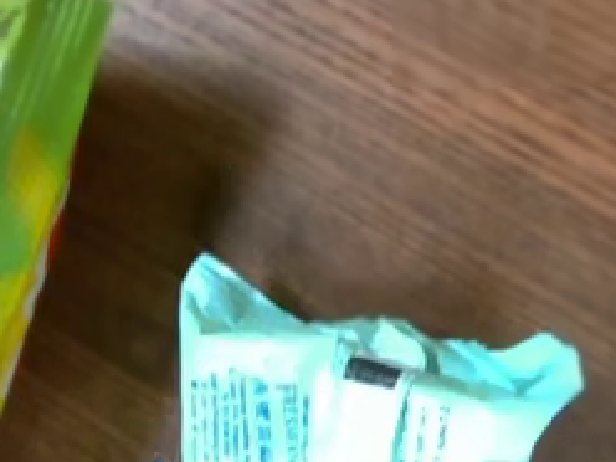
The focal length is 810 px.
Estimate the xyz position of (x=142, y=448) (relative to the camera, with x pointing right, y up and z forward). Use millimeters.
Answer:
(-37, -49, 189)

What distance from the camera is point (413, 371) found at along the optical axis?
0.455ft

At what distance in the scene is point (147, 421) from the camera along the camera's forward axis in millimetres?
188

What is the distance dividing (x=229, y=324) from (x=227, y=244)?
0.037 metres

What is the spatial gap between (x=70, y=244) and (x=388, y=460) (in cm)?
9.4

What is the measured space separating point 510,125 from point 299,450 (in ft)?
0.255

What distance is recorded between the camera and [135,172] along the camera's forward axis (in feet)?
0.610

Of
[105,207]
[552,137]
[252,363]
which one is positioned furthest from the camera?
[105,207]

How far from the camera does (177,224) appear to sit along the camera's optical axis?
184 mm

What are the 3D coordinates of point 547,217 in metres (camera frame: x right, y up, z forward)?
(0.050, 0.003, 0.163)

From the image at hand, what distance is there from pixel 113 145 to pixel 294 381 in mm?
77

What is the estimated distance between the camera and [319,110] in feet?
0.572

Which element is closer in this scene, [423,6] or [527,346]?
[527,346]

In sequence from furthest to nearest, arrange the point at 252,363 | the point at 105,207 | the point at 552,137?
the point at 105,207
the point at 552,137
the point at 252,363

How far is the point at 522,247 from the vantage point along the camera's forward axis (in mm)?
165

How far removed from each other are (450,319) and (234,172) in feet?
0.187

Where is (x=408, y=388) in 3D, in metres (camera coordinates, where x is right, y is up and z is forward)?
(0.017, -0.027, 0.135)

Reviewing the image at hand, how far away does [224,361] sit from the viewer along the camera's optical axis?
0.142 metres

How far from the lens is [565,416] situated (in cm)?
16.4

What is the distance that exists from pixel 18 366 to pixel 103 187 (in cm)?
4.7

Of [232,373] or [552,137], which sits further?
[552,137]

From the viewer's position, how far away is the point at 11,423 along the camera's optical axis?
197 millimetres

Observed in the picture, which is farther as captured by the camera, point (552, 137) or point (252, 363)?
point (552, 137)
